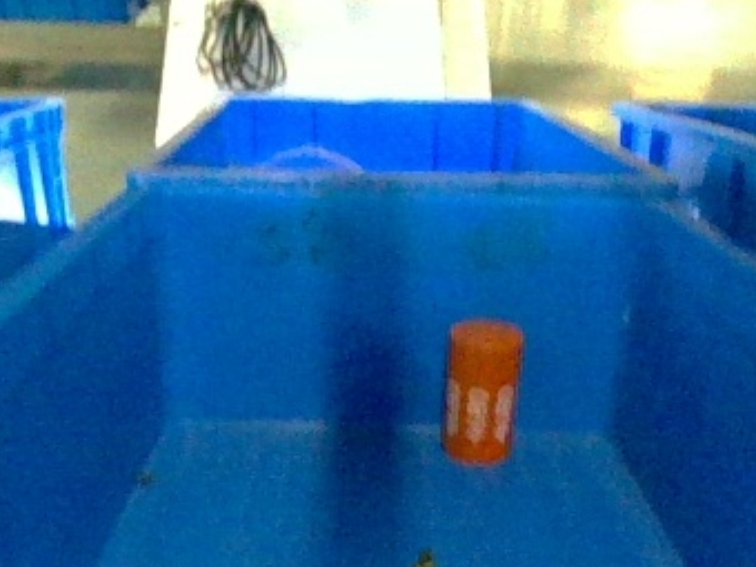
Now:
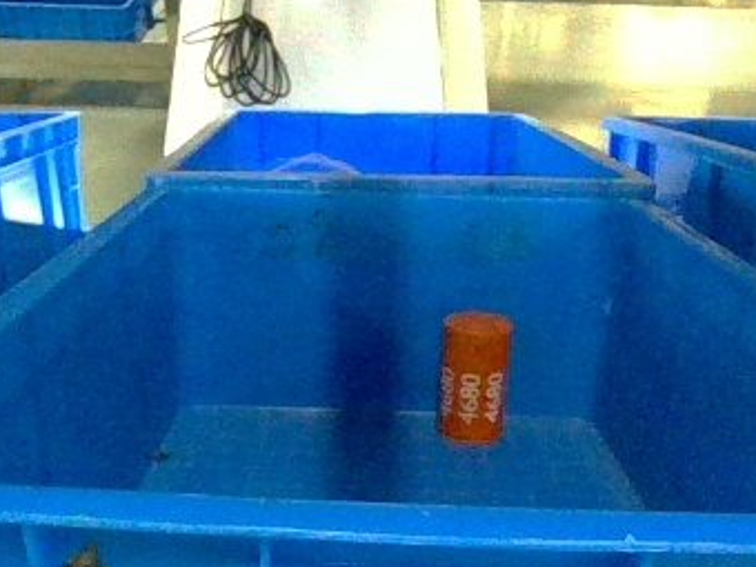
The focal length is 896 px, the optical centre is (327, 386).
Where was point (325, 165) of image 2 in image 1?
[322, 159]
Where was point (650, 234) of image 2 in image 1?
[676, 241]
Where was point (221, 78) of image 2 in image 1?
[213, 64]
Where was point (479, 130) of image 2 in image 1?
[483, 119]
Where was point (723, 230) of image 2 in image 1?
[745, 228]
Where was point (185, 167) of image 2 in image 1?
[172, 163]
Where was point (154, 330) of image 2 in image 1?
[135, 345]
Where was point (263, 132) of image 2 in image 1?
[256, 122]
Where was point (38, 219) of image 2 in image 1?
[20, 215]
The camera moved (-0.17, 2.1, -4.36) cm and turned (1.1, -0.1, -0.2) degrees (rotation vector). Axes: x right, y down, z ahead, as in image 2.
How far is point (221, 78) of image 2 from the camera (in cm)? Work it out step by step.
In image 1: (213, 64)
Lens distortion: small
With the camera's turn undone = (213, 64) rotated by (-1.1, 0.1, 0.2) degrees = (216, 83)
Shift in x = 216 - 221 = -5 px, too small to triangulate
Estimated depth ≈ 130.7 cm
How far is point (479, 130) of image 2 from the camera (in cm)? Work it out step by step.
In image 1: (483, 119)
Lens distortion: small
With the camera's turn undone = (483, 119) rotated by (-1.1, 0.1, 0.2) degrees = (485, 138)
Shift in y = 138 - 130 = 8 px, too small to triangulate
Estimated depth ≈ 102.5 cm
